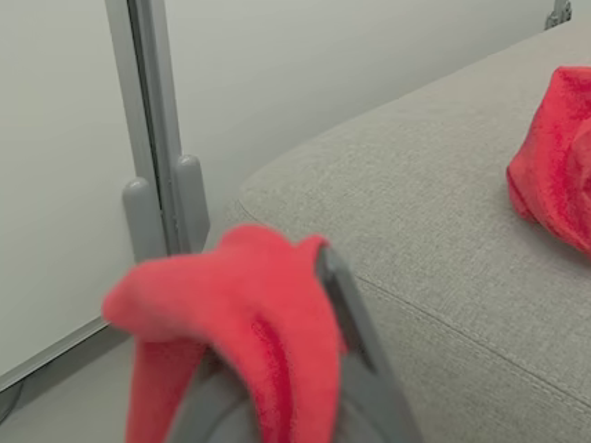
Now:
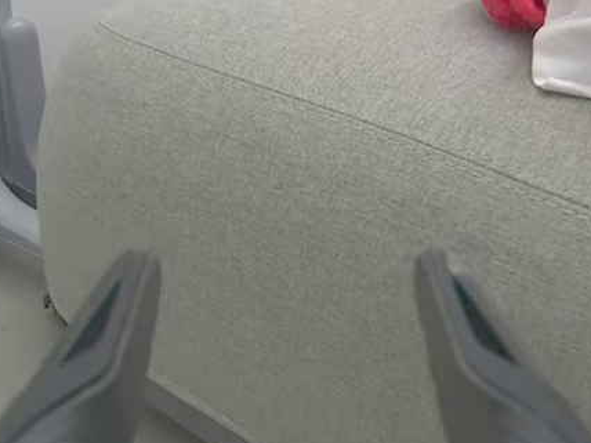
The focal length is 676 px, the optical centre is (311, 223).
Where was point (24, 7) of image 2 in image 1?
[191, 145]
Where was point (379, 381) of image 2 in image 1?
out of view
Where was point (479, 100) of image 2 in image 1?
[488, 290]
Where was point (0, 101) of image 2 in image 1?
[174, 216]
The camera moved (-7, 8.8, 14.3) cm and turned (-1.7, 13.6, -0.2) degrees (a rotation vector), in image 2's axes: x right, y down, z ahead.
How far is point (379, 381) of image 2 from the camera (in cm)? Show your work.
In image 1: out of view, so can't triangulate
Estimated depth ≈ 33.5 cm
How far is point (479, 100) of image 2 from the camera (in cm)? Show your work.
In image 1: (488, 290)
Lens distortion: small
Without the rotation = (488, 290) rotated by (1.7, -13.6, 0.2) degrees = (323, 268)
Disparity in y = 268 − 100 = 168 px
Pixels from centre = 268 − 223 = 45 px
Depth = (focal length × move down − pixels from centre × move ahead) / disparity = (676 × 8.8 − 45 × 14.3) / 168 = (5948.8 − 643.5) / 168 = 5305.3 / 168 = 31.6 cm
